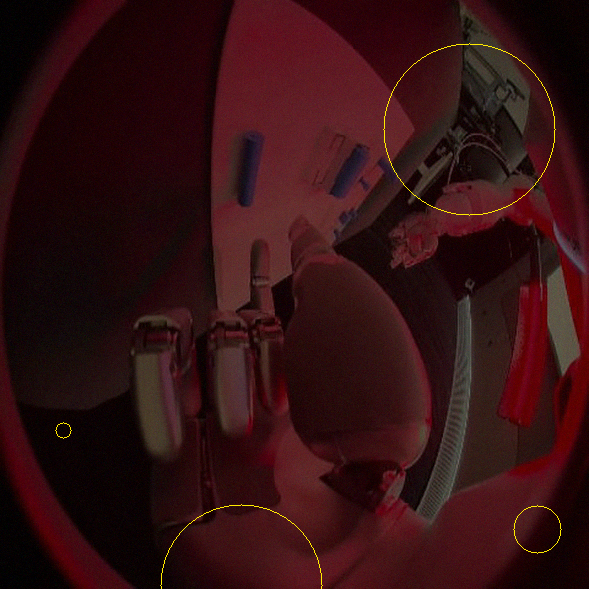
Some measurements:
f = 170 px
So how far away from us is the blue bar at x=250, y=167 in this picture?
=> 0.110 m
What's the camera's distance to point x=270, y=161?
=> 0.134 m
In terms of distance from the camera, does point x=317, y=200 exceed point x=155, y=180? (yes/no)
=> Yes
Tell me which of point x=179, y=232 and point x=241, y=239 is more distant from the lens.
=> Point x=241, y=239
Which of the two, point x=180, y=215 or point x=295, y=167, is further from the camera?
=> Point x=295, y=167
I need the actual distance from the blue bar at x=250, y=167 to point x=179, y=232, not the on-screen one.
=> 0.080 m
